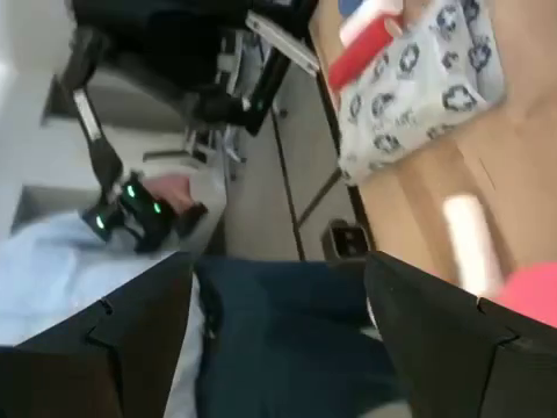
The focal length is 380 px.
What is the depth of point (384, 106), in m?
0.363
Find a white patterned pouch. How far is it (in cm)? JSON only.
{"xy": [431, 83], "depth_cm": 31.3}
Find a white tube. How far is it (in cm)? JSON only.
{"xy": [482, 282], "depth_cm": 27.8}
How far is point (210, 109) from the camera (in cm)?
75.7
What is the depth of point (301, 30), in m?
0.645
